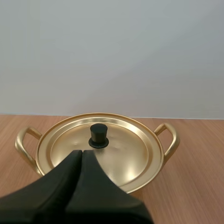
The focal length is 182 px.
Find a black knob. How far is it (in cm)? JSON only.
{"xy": [99, 135], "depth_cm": 23.0}
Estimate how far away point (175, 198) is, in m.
0.257
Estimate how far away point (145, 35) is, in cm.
35.3
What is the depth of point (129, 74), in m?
0.395
